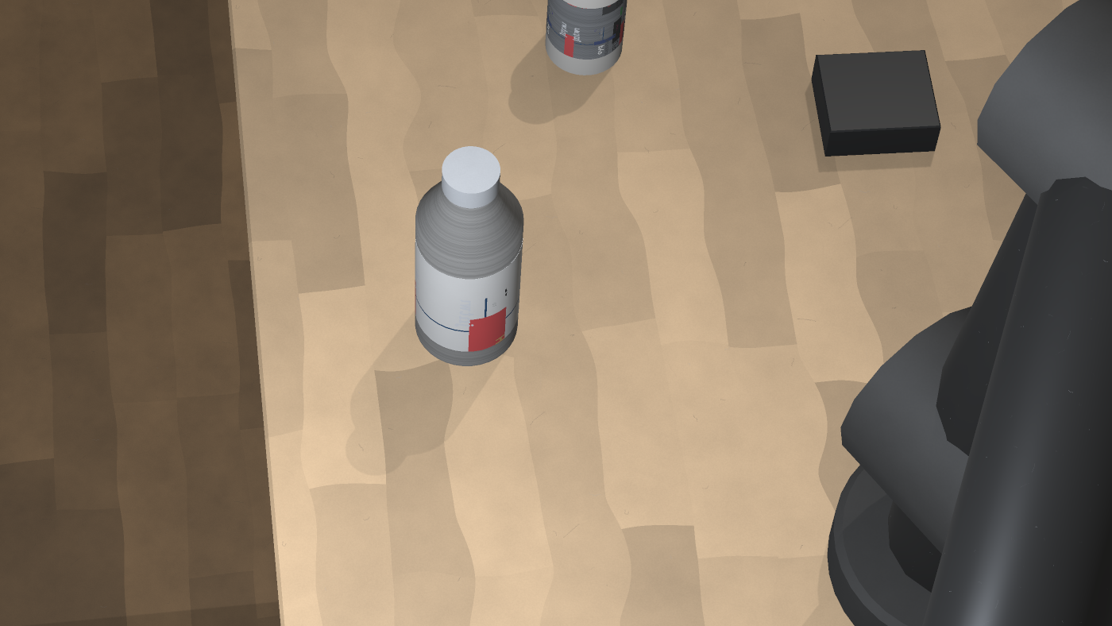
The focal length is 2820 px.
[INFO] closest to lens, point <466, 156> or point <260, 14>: point <466, 156>
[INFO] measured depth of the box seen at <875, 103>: 163 cm
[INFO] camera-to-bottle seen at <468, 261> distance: 146 cm
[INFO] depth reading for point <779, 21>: 169 cm
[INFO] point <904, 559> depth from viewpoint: 144 cm
